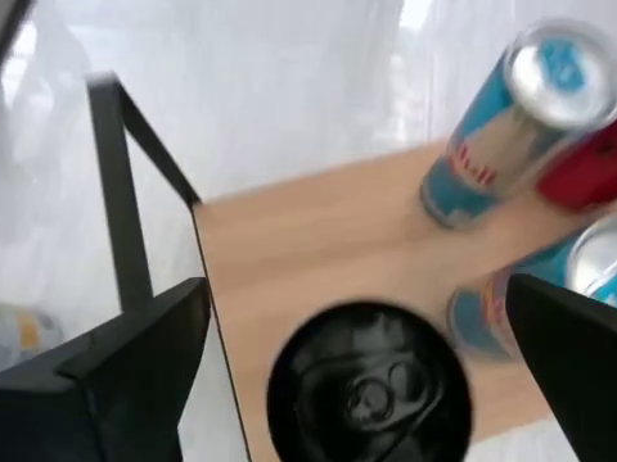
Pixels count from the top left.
i need the depth for the spot at <505, 385>
Use centimetres. Just the number. -> 25.1
The spot at <234, 366> is how far from the camera (centimetres)? Just the number. -> 25.4
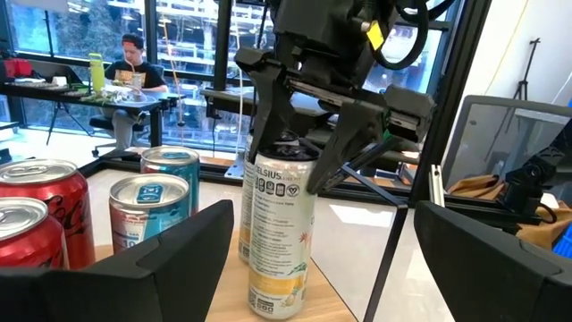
i need the depth for the spot at <147, 92>
Use centimetres. Just the number. -> 225.4
The spot at <175, 19> is how far from the camera (centimetres)? Just the number. -> 304.6
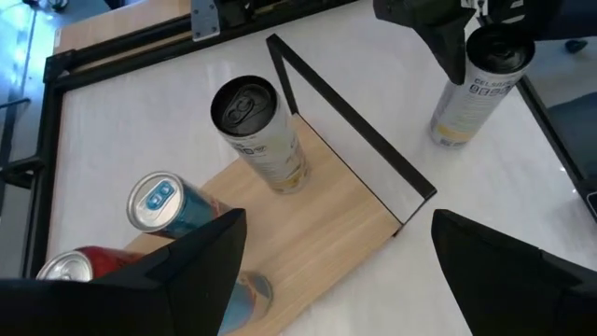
i need the depth for the spot at <525, 104>
Use centimetres. Just the number. -> 40.2
The spot at <420, 20> is how far from the camera (centimetres)? Just the number. -> 20.3
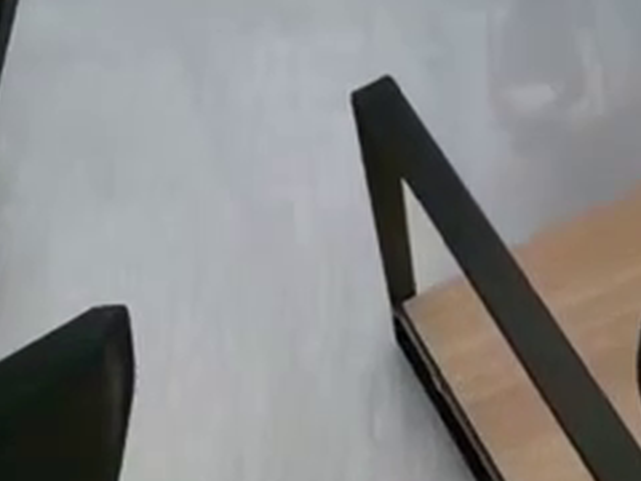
i need the depth for the spot at <567, 378>
Use centimetres. Just the number. -> 17.7
The spot at <60, 126> is how far from the camera (centimetres)? Just the number. -> 45.0
